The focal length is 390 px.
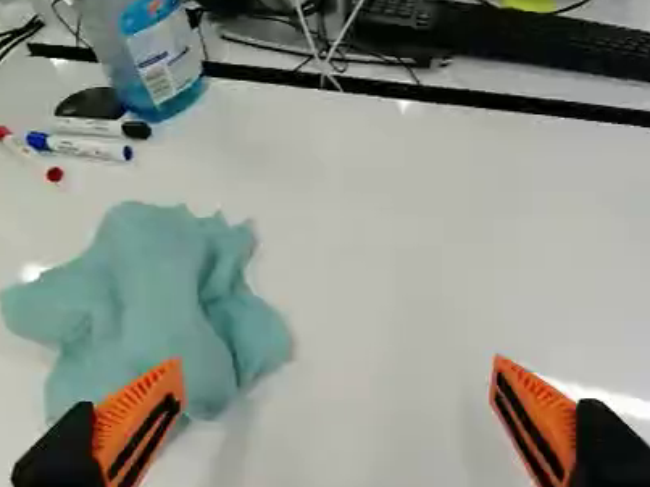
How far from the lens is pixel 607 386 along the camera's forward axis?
10.27 inches

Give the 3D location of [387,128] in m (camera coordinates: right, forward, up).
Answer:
(0.072, 0.456, 0.131)

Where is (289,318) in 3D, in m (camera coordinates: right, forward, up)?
(-0.028, 0.299, -0.059)

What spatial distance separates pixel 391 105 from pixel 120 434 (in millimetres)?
453

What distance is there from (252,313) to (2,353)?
0.610 ft

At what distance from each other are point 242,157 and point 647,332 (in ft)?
1.323

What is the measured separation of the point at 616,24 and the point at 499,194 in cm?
43.9

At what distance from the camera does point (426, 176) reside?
1.328 ft

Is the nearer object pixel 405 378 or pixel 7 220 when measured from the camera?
pixel 405 378

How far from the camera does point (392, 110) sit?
18.83 inches

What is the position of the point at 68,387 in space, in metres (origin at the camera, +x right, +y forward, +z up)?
(-0.169, 0.247, -0.095)

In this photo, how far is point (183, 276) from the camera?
0.863 feet

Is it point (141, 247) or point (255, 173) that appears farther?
point (255, 173)

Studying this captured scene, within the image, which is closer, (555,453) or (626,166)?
(555,453)

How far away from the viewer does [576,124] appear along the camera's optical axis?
0.459 metres

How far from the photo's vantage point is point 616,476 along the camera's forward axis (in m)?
0.098

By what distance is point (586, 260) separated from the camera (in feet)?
1.096

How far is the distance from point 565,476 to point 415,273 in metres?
0.221

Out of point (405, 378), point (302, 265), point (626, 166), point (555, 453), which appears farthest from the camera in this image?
point (626, 166)

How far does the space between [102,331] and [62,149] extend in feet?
0.893

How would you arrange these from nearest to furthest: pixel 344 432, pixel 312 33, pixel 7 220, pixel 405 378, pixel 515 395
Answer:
1. pixel 515 395
2. pixel 344 432
3. pixel 405 378
4. pixel 7 220
5. pixel 312 33

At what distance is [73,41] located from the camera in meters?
0.578

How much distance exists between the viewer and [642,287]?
315mm
